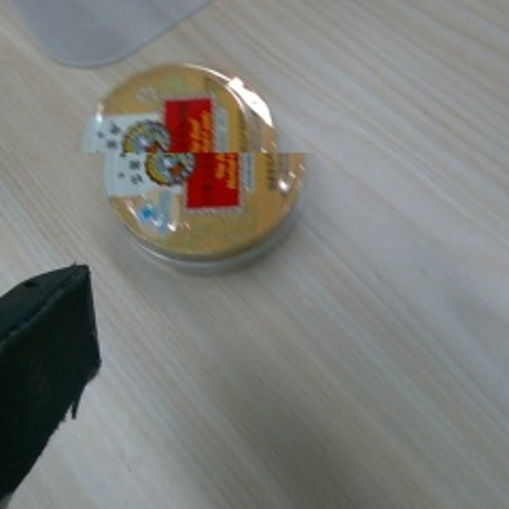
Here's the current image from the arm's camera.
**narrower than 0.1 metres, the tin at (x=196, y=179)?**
Yep.

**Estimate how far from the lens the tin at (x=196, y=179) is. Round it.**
0.16 metres, roughly.

